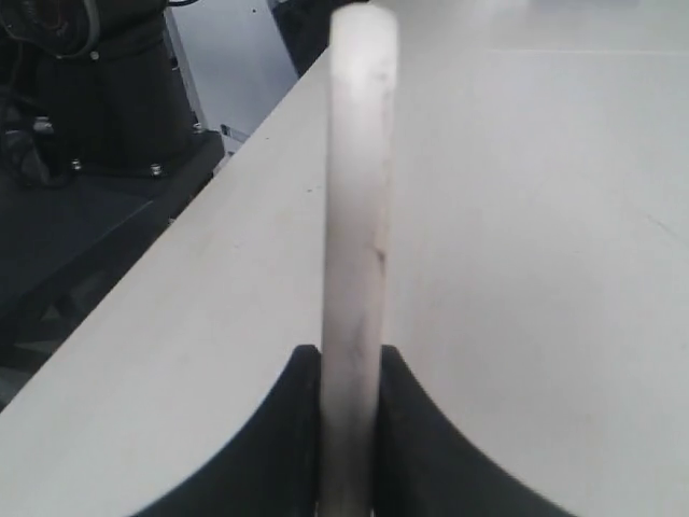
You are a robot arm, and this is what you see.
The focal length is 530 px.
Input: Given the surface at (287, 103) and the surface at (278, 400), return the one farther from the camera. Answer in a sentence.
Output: As for the surface at (287, 103) and the surface at (278, 400), the farther away is the surface at (287, 103).
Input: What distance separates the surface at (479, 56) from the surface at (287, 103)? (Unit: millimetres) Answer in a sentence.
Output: As the crow flies, the surface at (479, 56) to the surface at (287, 103) is 254 mm.
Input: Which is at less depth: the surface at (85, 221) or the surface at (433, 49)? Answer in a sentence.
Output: Of the surface at (85, 221) and the surface at (433, 49), the one in front from the camera's view is the surface at (85, 221).
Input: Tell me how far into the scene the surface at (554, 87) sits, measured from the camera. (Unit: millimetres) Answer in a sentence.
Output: By my estimate, the surface at (554, 87) is 566 mm from the camera.
